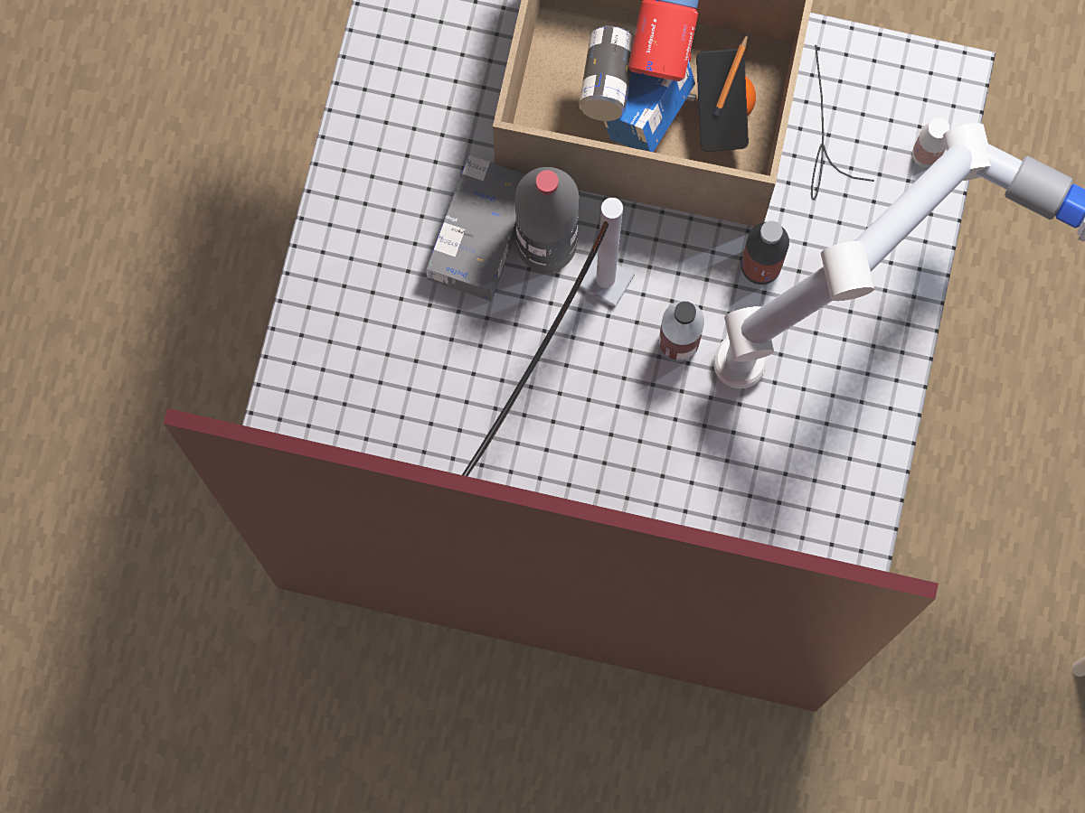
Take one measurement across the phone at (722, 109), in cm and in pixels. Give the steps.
Real size ≈ 14.6 cm
Edges: (720, 49), (724, 150)
Size in pixels = √((724 - 720)² + (150 - 49)²) = 101 px
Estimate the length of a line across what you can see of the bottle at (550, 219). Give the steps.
Real size ≈ 8.5 cm
Edges: (515, 219), (577, 219)
Size in pixels = 577 - 515 = 62 px
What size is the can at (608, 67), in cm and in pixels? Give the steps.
Real size ≈ 13.4 cm
Edges: (600, 119), (615, 26)
Size in pixels = √((615 - 600)² + (119 - 26)²) = 94 px
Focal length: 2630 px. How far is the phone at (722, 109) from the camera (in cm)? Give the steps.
Distance = focal length · real size / size in pixels = 2630 · 14.6 / 101 = 380.2 cm
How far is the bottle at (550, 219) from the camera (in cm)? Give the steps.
Distance = focal length · real size / size in pixels = 2630 · 8.5 / 62 = 360.6 cm
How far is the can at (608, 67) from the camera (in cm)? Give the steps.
Distance = focal length · real size / size in pixels = 2630 · 13.4 / 94 = 374.9 cm
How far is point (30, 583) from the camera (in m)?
4.646
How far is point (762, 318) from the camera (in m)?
3.545
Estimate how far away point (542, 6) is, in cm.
391.5
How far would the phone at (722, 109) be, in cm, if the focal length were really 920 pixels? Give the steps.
Distance = focal length · real size / size in pixels = 920 · 14.6 / 101 = 133.0 cm
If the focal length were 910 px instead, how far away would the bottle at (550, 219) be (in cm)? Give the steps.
Distance = focal length · real size / size in pixels = 910 · 8.5 / 62 = 124.8 cm
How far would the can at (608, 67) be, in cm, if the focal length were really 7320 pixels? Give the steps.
Distance = focal length · real size / size in pixels = 7320 · 13.4 / 94 = 1043.5 cm
